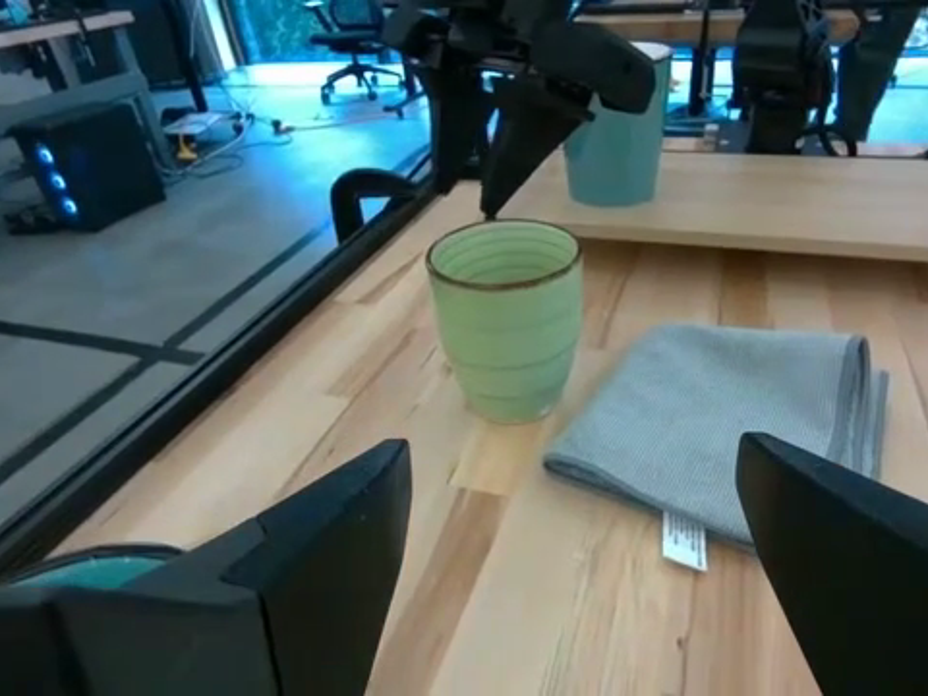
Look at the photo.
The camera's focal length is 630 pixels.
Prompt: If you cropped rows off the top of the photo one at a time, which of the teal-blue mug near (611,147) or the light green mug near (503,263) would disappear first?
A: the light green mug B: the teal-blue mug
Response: B

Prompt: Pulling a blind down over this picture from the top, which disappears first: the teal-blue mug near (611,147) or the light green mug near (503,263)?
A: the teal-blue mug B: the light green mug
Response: A

